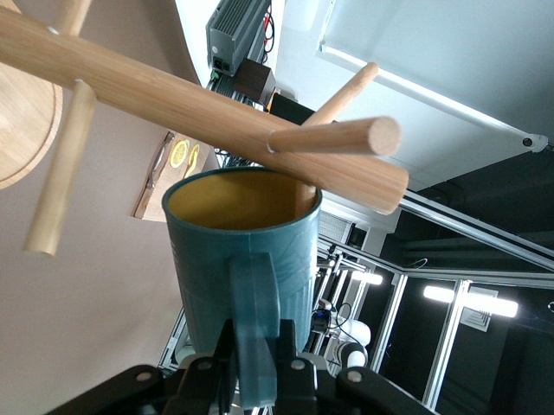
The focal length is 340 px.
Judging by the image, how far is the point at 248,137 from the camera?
0.16m

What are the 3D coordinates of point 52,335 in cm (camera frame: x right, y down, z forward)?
(-34.1, 18.7, 49.8)

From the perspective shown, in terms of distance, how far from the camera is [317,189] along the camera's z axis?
0.560 ft

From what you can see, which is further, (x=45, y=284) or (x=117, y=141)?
(x=117, y=141)

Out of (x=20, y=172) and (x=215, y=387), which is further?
(x=20, y=172)

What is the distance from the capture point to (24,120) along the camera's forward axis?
0.29m

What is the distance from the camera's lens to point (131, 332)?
981 mm

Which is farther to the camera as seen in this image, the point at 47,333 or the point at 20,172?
the point at 47,333

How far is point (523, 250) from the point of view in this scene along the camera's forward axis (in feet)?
3.59

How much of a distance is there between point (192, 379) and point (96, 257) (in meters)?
0.52

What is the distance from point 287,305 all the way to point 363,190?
65 mm

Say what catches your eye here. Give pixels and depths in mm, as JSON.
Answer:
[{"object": "thin round dowel", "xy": [333, 137], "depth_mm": 120}]

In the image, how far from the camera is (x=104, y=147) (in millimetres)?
443

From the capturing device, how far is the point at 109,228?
0.55 m

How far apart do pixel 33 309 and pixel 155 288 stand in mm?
673

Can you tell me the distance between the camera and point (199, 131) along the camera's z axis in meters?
0.16

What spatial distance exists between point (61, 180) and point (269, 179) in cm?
10.1

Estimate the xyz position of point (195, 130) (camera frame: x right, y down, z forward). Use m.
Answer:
(-0.041, -0.039, 0.162)
